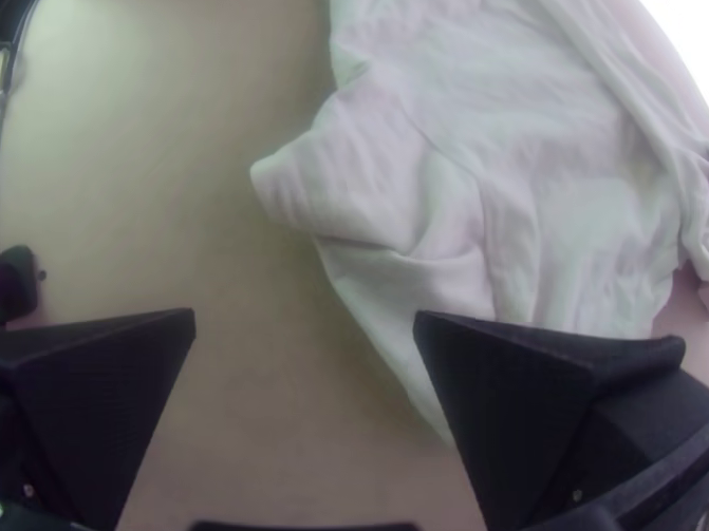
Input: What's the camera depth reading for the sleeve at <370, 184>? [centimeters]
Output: 13.1
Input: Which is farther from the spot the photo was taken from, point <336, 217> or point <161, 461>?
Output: point <161, 461>
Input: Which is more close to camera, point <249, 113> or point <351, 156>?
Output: point <351, 156>
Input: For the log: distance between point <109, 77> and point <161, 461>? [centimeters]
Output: 25.0
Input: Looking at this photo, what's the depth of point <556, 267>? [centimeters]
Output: 19.4
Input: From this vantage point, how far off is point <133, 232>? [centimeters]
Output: 17.2
